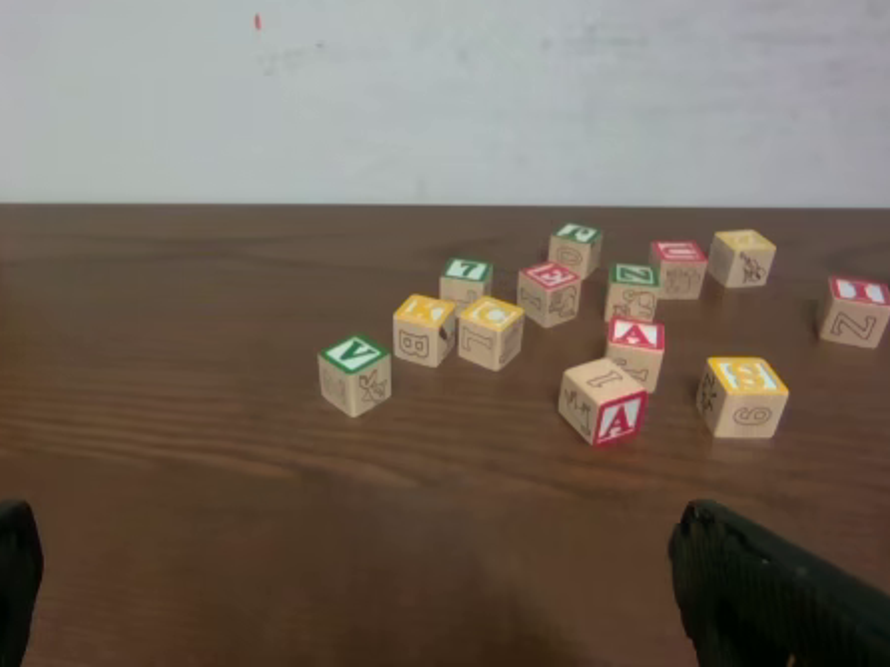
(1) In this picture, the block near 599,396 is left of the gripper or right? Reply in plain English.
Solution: Hmm, right.
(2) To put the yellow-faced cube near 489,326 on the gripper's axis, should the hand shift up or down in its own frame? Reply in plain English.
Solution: Move down.
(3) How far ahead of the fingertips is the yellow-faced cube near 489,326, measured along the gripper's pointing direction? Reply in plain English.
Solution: 0.267 m ahead.
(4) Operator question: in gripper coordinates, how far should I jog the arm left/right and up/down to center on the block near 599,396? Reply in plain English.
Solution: Move 0.124 m to the right and 0.108 m down.
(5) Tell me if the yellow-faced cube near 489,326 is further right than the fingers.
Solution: yes
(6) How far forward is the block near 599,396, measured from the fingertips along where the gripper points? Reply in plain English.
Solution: Around 0.198 m to go.
